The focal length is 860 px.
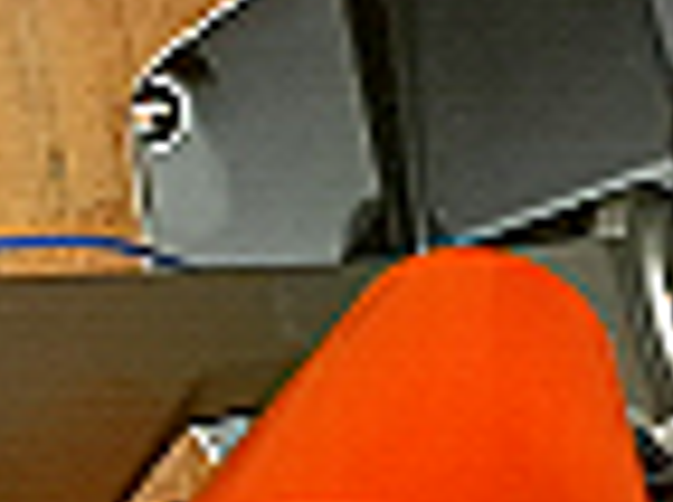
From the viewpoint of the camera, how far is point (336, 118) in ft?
1.853

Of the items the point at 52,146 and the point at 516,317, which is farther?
the point at 52,146

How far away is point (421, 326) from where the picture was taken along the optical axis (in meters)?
0.139

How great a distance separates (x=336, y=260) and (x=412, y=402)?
44.4cm

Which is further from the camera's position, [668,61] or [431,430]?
[668,61]

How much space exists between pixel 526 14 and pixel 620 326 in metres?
0.264

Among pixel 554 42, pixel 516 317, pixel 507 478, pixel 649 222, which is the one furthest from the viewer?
pixel 554 42

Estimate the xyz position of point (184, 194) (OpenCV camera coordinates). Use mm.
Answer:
(-108, -42, 665)

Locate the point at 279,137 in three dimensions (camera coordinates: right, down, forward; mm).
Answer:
(-36, -77, 600)

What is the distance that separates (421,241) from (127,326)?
361mm

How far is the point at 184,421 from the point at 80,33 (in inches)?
41.95

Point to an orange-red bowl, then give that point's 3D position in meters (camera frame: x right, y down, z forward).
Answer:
[421, 497], at (0.009, 0.026, 0.089)

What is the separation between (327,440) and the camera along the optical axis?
0.104 meters

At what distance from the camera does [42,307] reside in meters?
0.181

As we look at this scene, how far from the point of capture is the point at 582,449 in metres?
0.107

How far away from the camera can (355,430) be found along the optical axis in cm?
10.5

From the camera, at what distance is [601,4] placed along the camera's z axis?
0.470 m

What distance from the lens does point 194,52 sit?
26.09 inches
